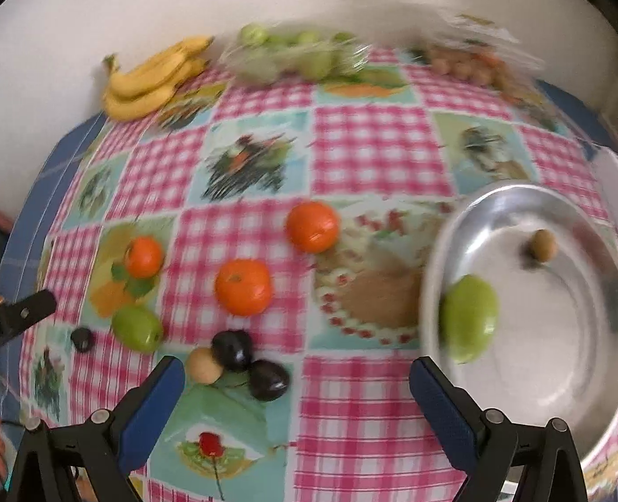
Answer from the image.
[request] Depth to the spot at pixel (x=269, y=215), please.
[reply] approx. 21.6 cm
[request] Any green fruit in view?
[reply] yes
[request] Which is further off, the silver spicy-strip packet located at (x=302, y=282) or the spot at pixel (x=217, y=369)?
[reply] not in frame
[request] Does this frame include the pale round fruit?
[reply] yes
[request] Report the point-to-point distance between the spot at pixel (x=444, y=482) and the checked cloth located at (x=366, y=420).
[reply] approx. 7.7 cm
